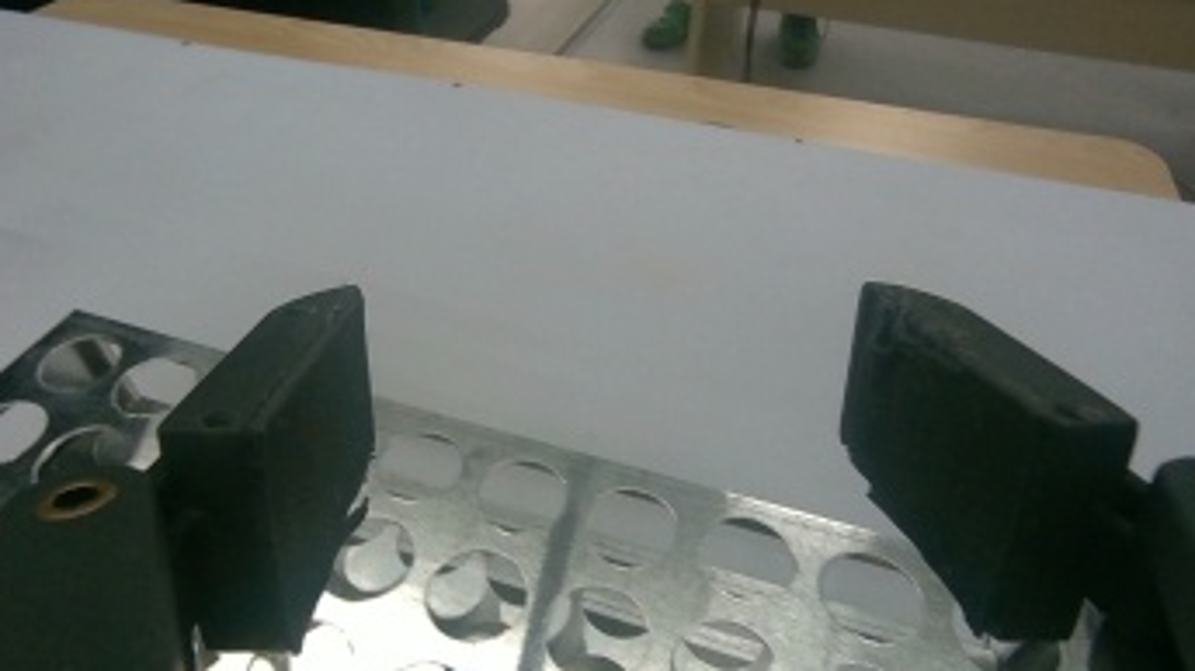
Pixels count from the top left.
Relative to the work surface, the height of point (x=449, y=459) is 7.3 centimetres.
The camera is 20.5 centimetres above the work surface.
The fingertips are 12.1 centimetres off the work surface.
